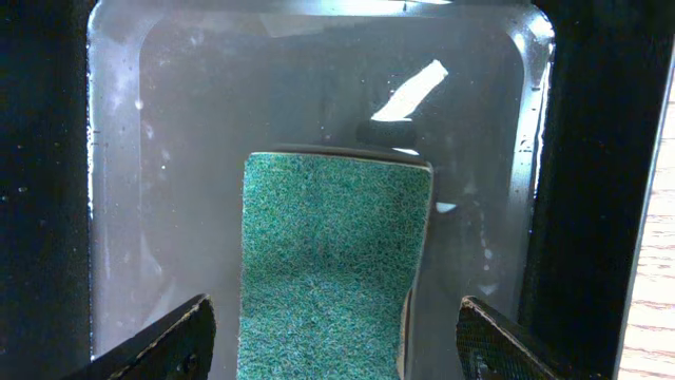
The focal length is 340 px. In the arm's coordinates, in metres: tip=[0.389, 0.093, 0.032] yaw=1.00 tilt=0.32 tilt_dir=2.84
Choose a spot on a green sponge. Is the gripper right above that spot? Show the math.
Green sponge: at (332, 243)
Going straight down, the gripper lands at: (336, 299)
Gap right in the picture ≈ -0.002 m
Gap up in the picture ≈ 0.018 m
Picture right, in the arm's axes = (cos(yaw), sin(yaw)) = (cos(1.00), sin(1.00)) = (0.540, 0.841)
Picture up, in the arm's axes = (-sin(yaw), cos(yaw)) = (-0.841, 0.540)
Move = gap right × picture right + gap up × picture up = -0.002 × (0.540, 0.841) + 0.018 × (-0.841, 0.540) = (-0.016, 0.008) m
New position = tip + move = (0.389, 0.093) + (-0.016, 0.008) = (0.373, 0.101) m
Length of the move = √((-0.016)² + 0.008²) = 0.018 m
Lined up (within 0.02 m)? 0.018 < 0.02, so yes
